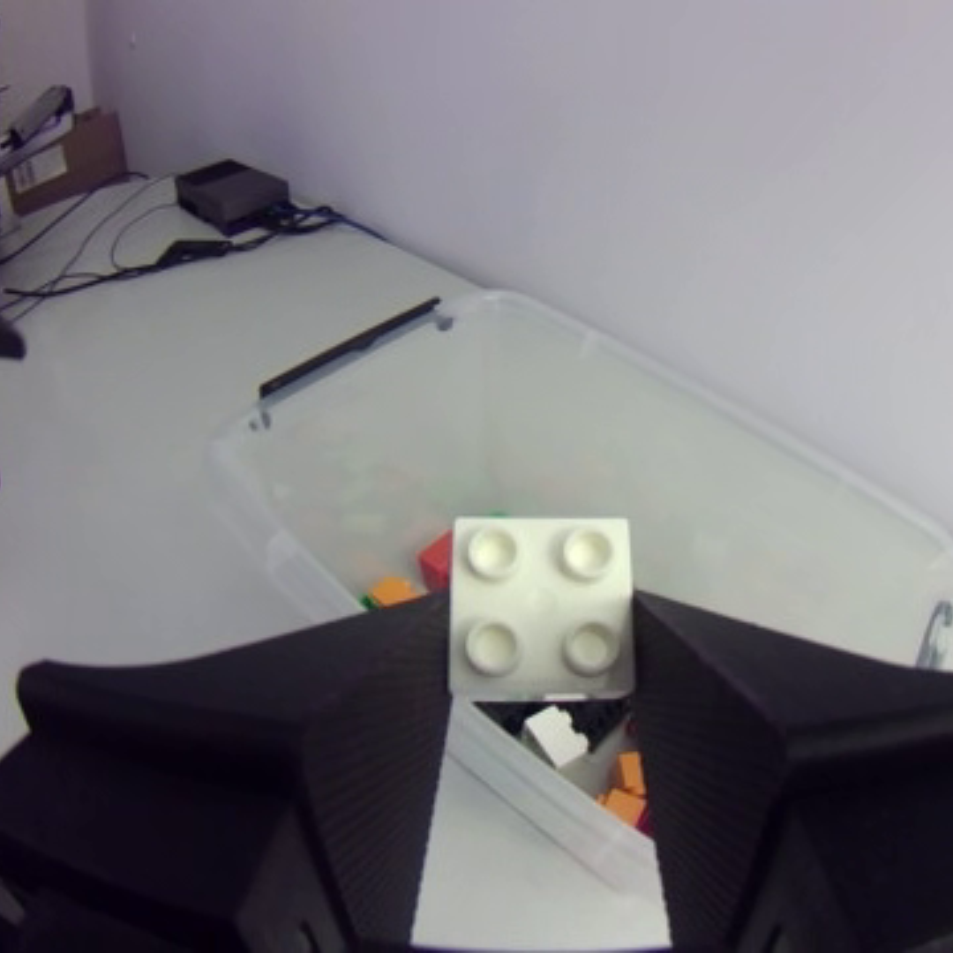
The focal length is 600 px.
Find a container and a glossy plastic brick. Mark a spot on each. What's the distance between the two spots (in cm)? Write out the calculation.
Container: pixel (501, 411), depth ≈ 35.1 cm
Glossy plastic brick: pixel (541, 570), depth ≈ 9.7 cm
Difference across the image ≈ 4.9 cm
Depth difference = 35.1 - 9.7 = 25.4 cm
Total distance = sqrt(difference across the image^2 + depth difference^2) = sqrt(4.9^2 + 25.4^2) = 25.9 cm
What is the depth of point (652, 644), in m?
0.083
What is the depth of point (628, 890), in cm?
25.1
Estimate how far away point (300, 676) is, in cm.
5.1
